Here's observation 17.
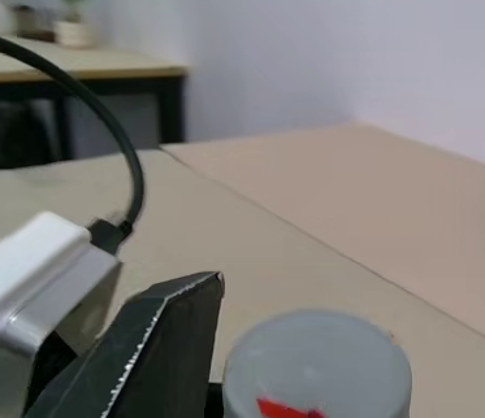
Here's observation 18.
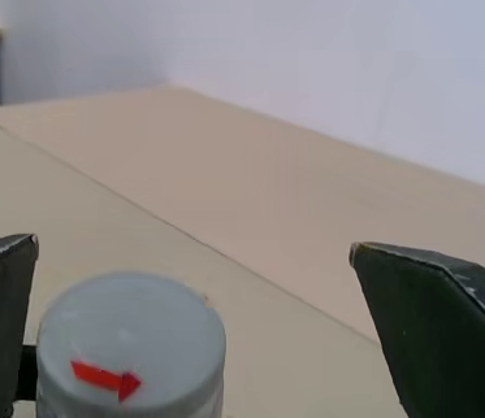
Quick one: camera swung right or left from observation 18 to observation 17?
Left
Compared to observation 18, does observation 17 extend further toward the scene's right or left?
Left
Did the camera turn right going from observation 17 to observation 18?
Yes
